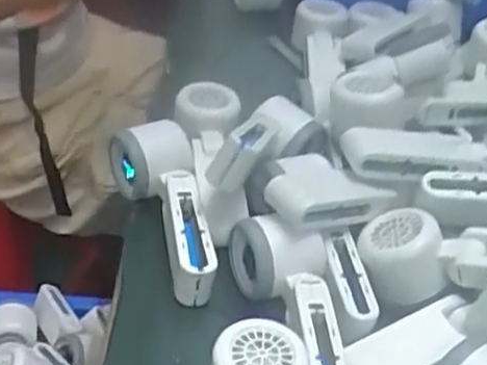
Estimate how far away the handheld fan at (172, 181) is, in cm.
55.8
